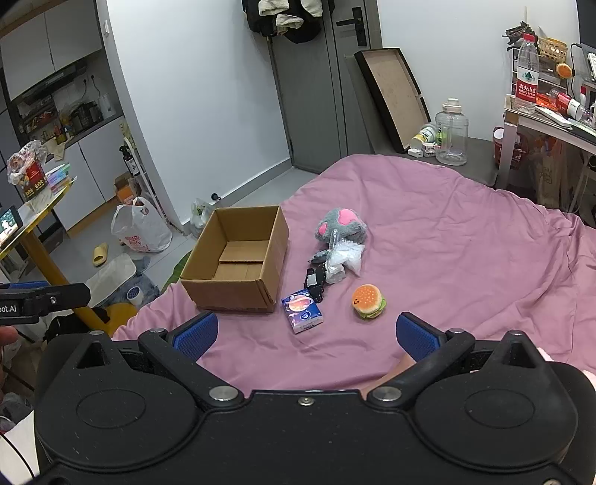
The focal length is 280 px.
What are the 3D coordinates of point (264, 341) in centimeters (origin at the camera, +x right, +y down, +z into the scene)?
(-6.9, 15.7, 43.5)

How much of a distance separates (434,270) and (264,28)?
4.671ft

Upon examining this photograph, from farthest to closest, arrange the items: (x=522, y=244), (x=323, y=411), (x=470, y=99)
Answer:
(x=470, y=99) > (x=522, y=244) > (x=323, y=411)

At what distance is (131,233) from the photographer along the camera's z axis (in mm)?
1278

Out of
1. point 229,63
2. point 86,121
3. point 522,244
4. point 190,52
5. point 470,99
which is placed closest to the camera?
point 522,244

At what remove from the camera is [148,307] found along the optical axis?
0.514 metres

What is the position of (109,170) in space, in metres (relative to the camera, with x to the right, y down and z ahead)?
(-1.720, -0.656, 1.915)

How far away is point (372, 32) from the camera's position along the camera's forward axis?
974 millimetres

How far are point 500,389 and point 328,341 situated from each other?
0.382 metres

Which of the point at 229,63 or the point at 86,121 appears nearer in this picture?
the point at 229,63

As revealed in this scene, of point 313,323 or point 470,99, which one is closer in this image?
point 313,323

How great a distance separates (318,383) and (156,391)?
1.156 feet

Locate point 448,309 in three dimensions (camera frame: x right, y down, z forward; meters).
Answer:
(0.226, 0.100, 0.395)

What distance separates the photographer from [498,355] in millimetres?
65

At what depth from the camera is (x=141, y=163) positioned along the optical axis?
54.33 inches

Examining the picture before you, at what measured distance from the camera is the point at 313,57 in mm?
1268

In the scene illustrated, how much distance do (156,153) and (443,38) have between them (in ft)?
4.683

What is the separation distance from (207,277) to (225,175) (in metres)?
1.190

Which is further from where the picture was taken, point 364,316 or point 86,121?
point 86,121

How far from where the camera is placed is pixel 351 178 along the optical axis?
0.743 m

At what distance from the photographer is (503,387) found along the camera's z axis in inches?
1.92

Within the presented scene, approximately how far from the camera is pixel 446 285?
431mm

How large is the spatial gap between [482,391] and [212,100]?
63.04 inches
